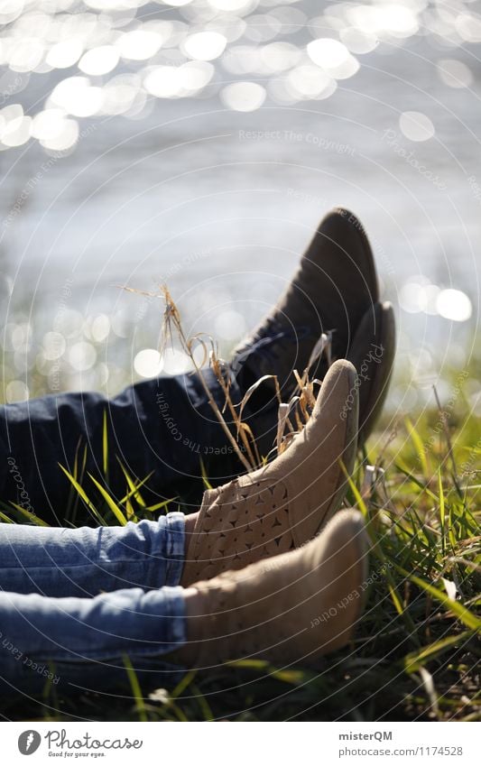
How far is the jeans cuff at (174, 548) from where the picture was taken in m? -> 1.23 meters
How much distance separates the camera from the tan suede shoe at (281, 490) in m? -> 1.27 meters
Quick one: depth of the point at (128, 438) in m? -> 1.51 meters
